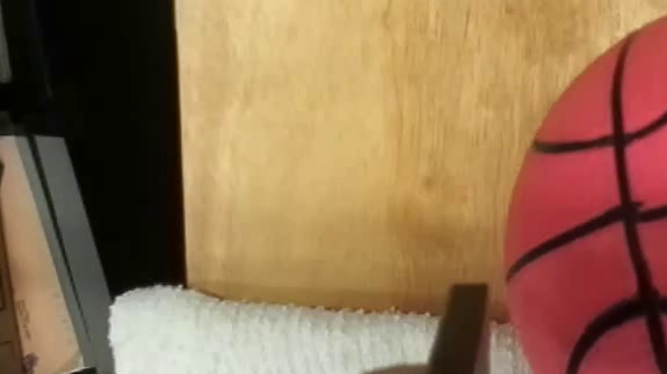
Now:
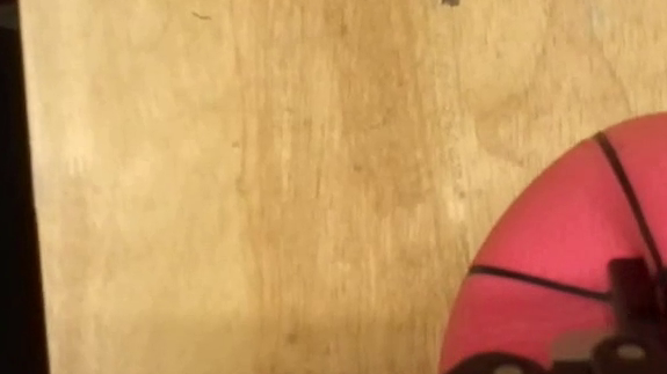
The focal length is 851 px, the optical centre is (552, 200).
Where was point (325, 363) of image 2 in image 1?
[460, 210]
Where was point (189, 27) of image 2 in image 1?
out of view
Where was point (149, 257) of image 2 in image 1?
[288, 87]
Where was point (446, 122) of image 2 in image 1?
out of view
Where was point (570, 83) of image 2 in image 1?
out of view
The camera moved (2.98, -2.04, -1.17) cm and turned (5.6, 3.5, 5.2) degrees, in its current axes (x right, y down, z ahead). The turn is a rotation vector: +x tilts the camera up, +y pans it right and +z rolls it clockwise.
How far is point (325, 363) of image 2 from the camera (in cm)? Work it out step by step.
In image 1: (460, 210)
Lens distortion: small
Without the rotation = (460, 210) rotated by (-5.6, -3.5, -5.2) degrees = (411, 305)
Parallax in x = 411 − 325 = 86 px
Pixels from centre = 411 − 552 = -141 px
Depth = (focal length × move right − pixels from centre × move ahead) / parallax = (851 × 2.98 − (-141) × (-1.17)) / 86 = (2535.98 − 164.97) / 86 = 2371.01 / 86 = 27.6 cm
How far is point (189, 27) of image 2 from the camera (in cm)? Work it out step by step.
In image 1: out of view, so can't triangulate
Estimated depth ≈ 28.4 cm
